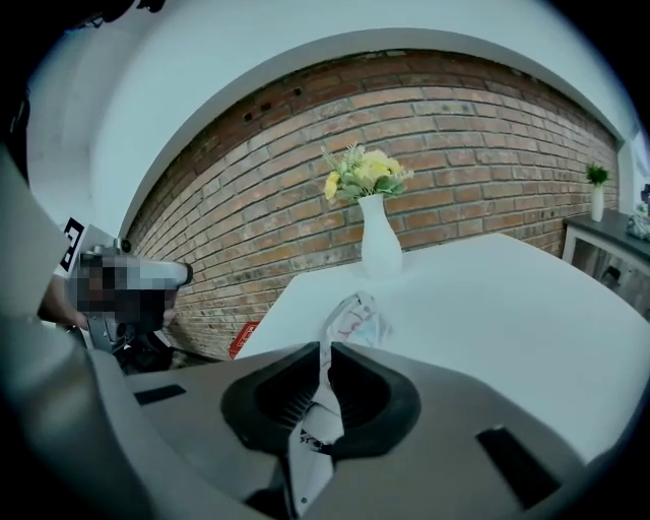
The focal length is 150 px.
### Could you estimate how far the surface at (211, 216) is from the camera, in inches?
I'd estimate 22.0 in.

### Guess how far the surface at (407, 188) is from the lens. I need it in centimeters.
The surface at (407, 188) sits about 41.1 cm away.

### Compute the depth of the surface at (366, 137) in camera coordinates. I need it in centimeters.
I'd estimate 37.6 cm.

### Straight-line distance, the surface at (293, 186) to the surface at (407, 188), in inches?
About 14.3 in apart.

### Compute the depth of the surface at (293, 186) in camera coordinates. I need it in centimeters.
About 46.9 cm from the camera.

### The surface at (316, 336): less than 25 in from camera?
Yes

